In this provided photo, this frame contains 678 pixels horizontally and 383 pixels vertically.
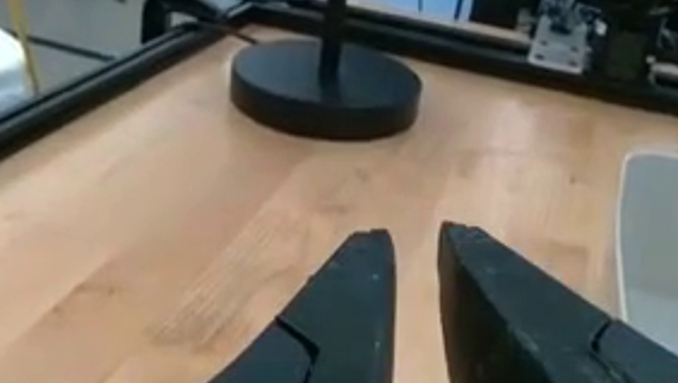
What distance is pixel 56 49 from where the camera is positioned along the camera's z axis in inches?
112.18

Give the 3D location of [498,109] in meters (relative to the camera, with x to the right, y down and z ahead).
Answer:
(0.138, -0.071, 0.669)

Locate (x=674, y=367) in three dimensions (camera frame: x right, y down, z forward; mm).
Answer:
(28, 15, 68)

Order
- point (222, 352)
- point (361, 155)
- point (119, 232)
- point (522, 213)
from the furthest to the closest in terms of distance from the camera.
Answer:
point (361, 155) → point (522, 213) → point (119, 232) → point (222, 352)

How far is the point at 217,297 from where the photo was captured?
394 mm

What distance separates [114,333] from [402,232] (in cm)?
18.4

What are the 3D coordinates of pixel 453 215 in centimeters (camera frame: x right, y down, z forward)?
(7.2, 1.4, 50.0)

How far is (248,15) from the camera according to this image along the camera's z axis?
2.528 ft

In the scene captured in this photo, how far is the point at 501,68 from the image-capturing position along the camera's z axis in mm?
744

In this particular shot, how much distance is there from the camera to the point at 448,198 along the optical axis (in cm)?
51.9

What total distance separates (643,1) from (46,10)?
9.908 ft

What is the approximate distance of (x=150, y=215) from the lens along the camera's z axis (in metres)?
0.45

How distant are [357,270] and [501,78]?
2.246 feet

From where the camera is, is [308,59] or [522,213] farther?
[308,59]

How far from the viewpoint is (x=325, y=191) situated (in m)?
0.50

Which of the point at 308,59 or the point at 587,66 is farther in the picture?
the point at 587,66

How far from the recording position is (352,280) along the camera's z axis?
0.09 metres

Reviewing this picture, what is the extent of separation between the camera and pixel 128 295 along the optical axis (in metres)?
0.39

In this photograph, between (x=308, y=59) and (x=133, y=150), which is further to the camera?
(x=308, y=59)

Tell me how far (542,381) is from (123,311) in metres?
0.33

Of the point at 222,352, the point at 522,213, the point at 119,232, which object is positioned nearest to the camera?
the point at 222,352

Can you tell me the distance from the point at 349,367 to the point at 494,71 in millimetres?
708

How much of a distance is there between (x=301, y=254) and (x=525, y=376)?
36.7 centimetres
